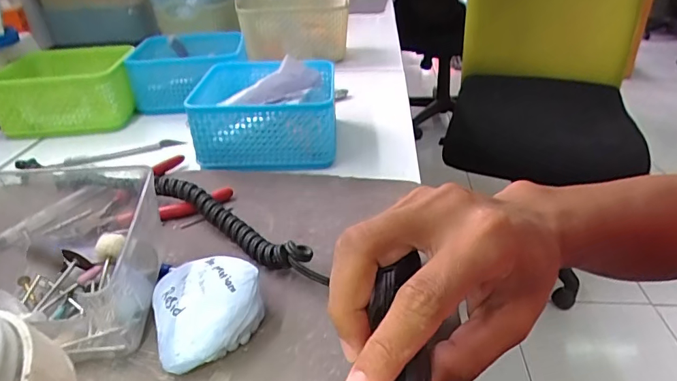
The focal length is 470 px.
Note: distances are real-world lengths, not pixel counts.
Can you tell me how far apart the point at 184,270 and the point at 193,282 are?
0.043 feet

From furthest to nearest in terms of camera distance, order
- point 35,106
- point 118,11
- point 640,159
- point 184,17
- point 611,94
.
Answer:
point 611,94 → point 640,159 → point 118,11 → point 184,17 → point 35,106

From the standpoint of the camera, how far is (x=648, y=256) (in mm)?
332

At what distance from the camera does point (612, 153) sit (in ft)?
3.573

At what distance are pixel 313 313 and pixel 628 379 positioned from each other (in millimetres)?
1260

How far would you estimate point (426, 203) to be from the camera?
0.206 meters

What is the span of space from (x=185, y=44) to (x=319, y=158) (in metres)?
0.323

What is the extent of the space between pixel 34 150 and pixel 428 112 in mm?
1891

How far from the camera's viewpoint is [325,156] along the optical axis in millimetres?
419

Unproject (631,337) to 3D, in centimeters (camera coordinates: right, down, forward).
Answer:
(75.3, 37.7, 120.9)

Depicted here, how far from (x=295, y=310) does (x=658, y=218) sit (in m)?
0.247

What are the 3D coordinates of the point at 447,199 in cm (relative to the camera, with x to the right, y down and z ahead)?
(4.8, 0.4, 20.8)

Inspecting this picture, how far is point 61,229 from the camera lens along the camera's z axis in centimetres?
35.2

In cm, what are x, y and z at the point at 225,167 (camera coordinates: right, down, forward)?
(-10.1, -2.1, 42.0)

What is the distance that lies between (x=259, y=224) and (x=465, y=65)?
1.121 meters

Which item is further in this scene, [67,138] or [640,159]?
[640,159]

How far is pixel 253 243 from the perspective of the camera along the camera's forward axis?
312mm

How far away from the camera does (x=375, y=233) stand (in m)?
0.189

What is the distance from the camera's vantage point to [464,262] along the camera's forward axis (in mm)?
181

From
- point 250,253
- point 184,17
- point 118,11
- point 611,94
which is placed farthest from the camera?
point 611,94

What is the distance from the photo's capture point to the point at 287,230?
350mm

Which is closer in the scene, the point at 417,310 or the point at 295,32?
the point at 417,310

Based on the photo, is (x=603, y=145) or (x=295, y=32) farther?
(x=603, y=145)
